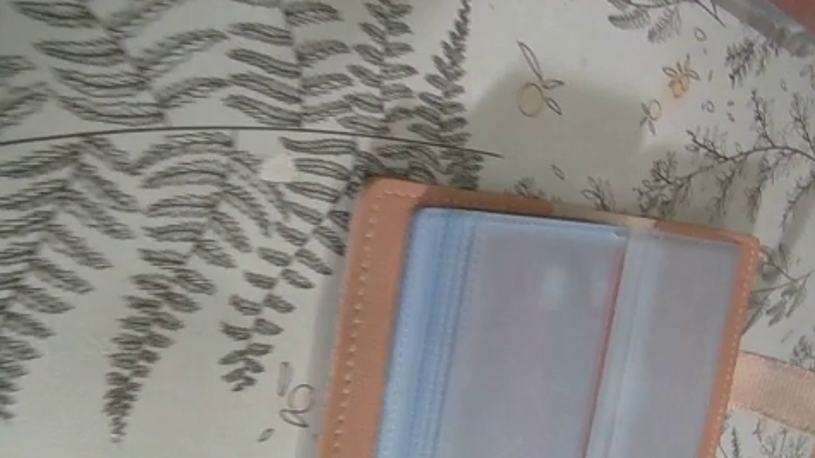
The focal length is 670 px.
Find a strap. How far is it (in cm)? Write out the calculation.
Pixel: (793, 393)
Edges: (792, 428), (814, 372)
Size in pixels = √((814 − 792)² + (428 − 372)²) = 60 px
Real size ≈ 2.1 cm
Distance from the camera = focal length × real size ÷ size in pixels = 670 × 2.1 ÷ 60 = 23.4 cm
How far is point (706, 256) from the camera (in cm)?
20.8
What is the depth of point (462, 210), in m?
0.141
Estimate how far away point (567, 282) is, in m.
0.161
